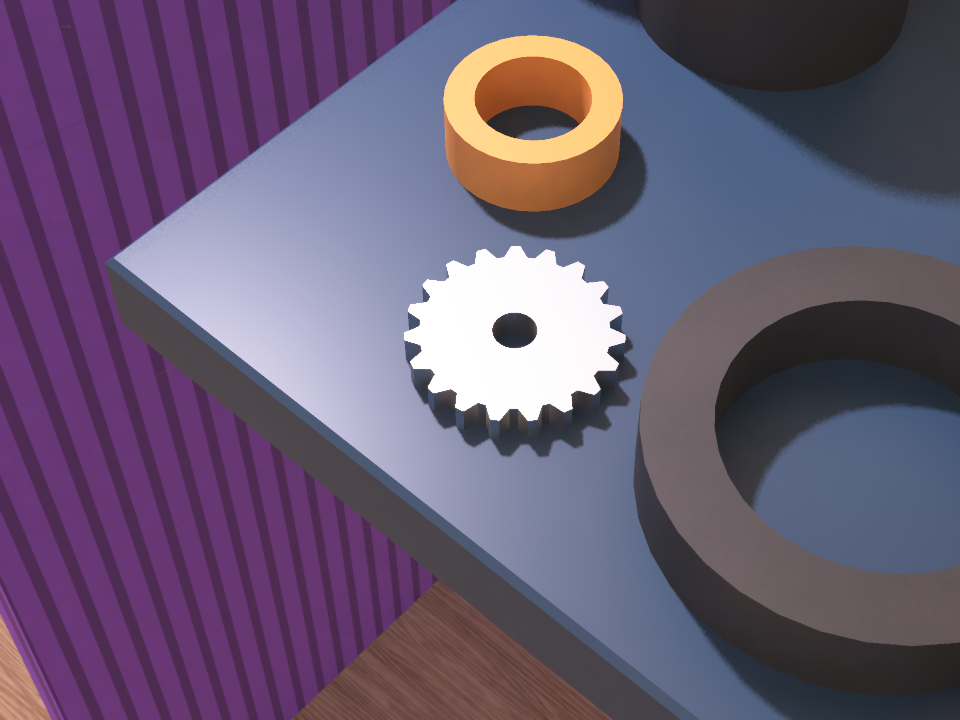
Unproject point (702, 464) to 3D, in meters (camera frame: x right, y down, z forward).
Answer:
(0.051, 0.024, 0.397)

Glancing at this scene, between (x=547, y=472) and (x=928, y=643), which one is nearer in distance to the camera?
(x=928, y=643)

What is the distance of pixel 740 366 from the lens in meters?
0.42

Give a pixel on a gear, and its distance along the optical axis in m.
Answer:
(514, 376), 0.432 m

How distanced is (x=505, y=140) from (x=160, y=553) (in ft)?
1.68

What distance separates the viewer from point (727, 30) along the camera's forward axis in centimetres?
48.7

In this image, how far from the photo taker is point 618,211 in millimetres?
475

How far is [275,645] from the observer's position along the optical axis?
3.584 ft

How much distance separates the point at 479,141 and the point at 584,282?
1.94 inches

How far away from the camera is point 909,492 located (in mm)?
420

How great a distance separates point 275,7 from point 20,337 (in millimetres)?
175

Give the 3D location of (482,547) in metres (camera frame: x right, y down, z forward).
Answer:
(0.001, 0.044, 0.412)

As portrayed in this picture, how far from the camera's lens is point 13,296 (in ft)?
2.34

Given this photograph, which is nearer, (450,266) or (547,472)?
(547,472)

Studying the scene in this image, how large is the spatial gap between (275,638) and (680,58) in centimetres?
66.2

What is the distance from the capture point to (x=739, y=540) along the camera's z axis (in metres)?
0.39

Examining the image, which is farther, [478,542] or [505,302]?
[505,302]

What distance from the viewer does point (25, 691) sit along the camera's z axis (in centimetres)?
119.2
